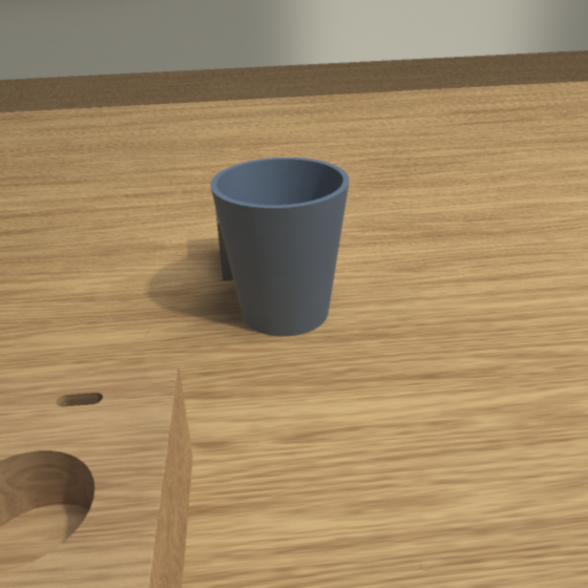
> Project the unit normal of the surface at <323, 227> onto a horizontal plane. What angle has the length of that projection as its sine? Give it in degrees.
82°.
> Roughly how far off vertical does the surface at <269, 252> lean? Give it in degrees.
8°.
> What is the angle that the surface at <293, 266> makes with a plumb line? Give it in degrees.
8°.
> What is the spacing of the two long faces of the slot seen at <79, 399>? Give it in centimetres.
0.6cm.
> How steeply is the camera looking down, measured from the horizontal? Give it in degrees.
31°.
